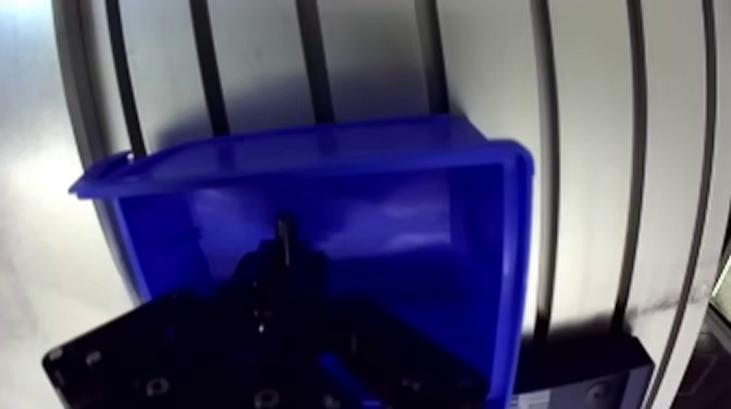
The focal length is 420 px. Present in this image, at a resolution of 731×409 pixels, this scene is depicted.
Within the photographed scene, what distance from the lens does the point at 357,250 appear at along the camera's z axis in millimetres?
198

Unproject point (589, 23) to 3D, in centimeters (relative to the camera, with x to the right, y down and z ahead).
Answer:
(10.1, -8.5, 15.0)

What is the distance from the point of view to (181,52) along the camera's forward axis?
171 millimetres

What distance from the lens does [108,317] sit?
22.0 centimetres

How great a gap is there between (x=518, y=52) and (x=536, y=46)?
0.042ft

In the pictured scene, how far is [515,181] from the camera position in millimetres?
109

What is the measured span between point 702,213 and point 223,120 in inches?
10.44

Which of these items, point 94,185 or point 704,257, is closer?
point 94,185

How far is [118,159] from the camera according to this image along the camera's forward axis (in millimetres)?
158

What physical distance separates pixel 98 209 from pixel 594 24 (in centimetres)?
26.2

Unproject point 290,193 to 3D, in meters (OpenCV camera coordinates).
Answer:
(-0.032, -0.010, 0.191)

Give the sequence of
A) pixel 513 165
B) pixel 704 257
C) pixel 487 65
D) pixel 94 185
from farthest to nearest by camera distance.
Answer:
pixel 704 257, pixel 487 65, pixel 94 185, pixel 513 165

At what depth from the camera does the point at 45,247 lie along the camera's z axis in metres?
0.206

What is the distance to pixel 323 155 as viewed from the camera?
0.119 meters

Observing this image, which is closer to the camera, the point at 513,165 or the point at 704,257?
the point at 513,165

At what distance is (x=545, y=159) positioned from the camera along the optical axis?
7.14 inches

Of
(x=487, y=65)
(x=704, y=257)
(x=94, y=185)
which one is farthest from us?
(x=704, y=257)

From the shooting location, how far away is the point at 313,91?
0.583ft

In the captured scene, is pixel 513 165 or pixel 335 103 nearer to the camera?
pixel 513 165

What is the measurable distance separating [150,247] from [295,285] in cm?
8.8

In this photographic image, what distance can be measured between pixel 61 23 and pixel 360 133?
0.559ft

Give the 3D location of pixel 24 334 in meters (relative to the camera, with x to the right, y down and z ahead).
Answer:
(-0.269, 0.095, 0.243)

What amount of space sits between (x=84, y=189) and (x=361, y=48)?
12.4 cm
